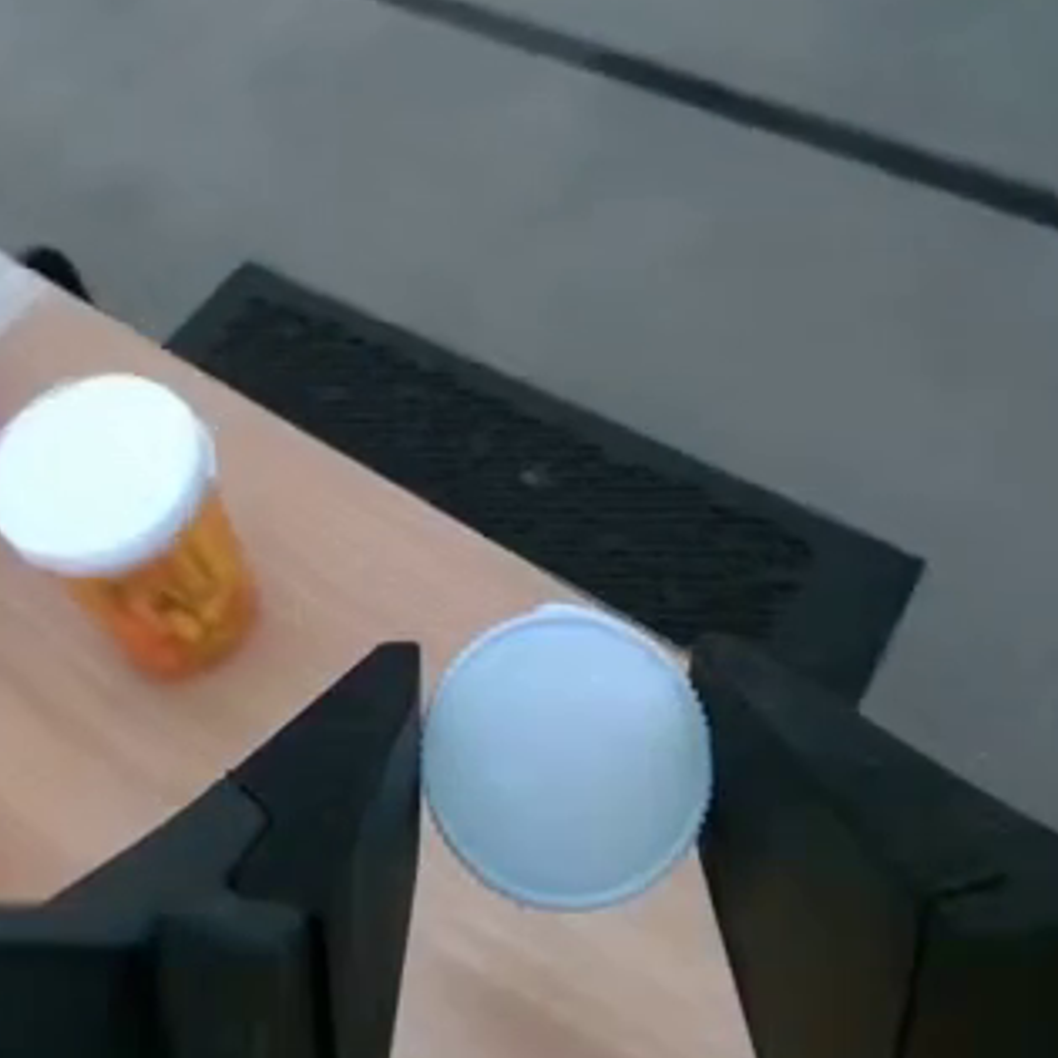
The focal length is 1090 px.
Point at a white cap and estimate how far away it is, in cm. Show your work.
Location: (565, 757)
Edges: (567, 606), (567, 908)
Apparent size = 908 − 606 = 302 px
True size ≈ 2.6 cm
Distance from the camera = focal length × true size ÷ apparent size = 1090 × 2.6 ÷ 302 = 9.4 cm
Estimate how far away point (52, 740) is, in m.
0.260
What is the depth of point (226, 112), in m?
1.657
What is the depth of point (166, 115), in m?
1.669
